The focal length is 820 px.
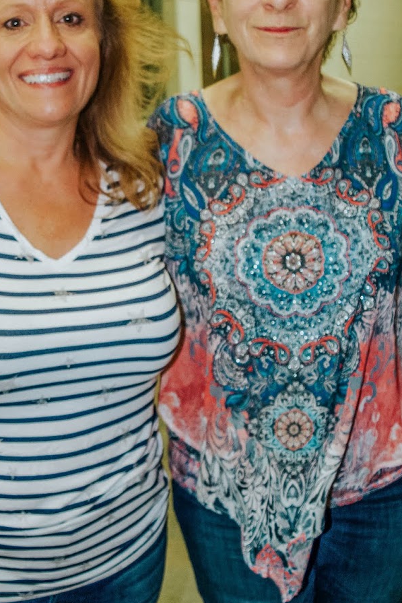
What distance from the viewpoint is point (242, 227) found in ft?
3.81

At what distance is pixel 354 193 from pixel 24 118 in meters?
0.48

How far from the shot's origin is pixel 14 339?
3.23 feet

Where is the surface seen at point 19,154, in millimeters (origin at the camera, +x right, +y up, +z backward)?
(-254, 206, -1131)

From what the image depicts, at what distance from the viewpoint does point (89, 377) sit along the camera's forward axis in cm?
105

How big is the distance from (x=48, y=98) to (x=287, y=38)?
0.35m

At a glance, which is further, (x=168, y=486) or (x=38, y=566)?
(x=168, y=486)

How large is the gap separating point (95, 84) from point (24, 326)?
0.40 meters

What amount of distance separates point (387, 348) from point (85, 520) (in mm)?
499

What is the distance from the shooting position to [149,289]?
111cm

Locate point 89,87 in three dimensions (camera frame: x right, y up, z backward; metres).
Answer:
(-0.16, 0.31, -1.17)

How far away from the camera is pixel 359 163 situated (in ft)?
3.95

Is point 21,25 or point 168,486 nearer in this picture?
point 21,25

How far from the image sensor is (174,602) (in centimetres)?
226

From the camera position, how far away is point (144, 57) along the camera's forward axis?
52.2 inches

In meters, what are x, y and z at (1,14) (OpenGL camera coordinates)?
(-0.27, 0.39, -1.10)

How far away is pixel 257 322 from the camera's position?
3.78 ft

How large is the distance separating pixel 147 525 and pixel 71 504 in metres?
0.17

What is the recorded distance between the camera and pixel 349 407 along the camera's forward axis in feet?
3.86

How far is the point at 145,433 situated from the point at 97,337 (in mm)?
197
